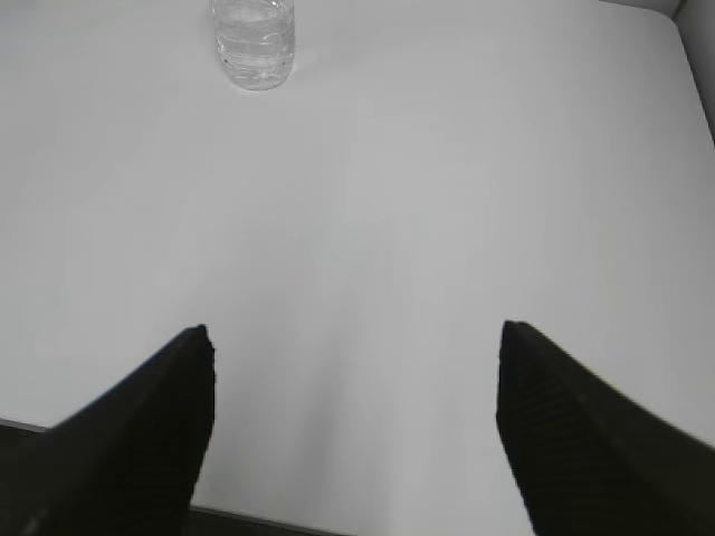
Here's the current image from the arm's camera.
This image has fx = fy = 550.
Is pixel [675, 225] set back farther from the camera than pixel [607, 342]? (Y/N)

Y

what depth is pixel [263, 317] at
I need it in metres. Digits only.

0.360

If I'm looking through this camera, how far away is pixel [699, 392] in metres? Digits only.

0.362

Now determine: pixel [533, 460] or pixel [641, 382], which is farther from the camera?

pixel [641, 382]

